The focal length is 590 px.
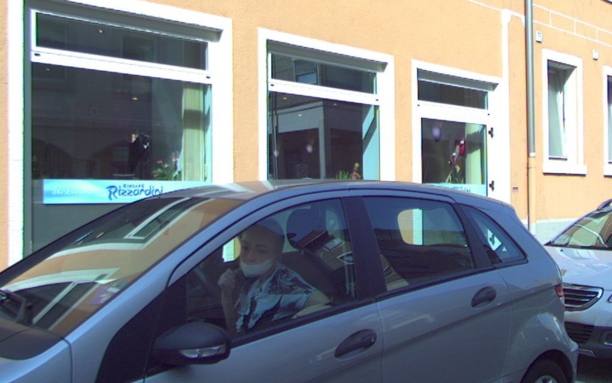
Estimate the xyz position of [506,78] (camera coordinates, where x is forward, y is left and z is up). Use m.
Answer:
(8.97, -3.06, 1.65)

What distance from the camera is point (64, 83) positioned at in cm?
1019

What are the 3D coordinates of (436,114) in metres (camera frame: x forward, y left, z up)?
(8.16, -1.81, 1.03)

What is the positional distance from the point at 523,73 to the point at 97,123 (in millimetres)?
7157

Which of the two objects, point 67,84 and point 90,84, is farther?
point 67,84

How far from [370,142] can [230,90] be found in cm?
241

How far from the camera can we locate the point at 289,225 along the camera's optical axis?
9.19ft

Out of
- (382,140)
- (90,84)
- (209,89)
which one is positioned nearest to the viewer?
(209,89)

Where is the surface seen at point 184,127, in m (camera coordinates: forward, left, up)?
(6.42, 1.30, 0.65)

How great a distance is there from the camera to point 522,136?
916 centimetres

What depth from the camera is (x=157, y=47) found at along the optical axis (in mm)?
7332

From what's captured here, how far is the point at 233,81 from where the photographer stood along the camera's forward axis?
617cm

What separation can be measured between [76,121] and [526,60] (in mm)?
7487

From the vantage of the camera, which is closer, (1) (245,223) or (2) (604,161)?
(1) (245,223)

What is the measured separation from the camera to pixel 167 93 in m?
7.10

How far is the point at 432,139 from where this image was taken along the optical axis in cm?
1009

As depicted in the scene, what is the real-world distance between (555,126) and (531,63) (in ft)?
5.87

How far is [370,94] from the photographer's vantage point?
7.44 meters

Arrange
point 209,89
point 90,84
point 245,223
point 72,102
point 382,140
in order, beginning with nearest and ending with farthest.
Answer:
point 245,223 → point 209,89 → point 382,140 → point 90,84 → point 72,102

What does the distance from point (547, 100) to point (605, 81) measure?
2.06m

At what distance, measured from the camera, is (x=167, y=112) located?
709 centimetres

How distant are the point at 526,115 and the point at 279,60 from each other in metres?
4.00
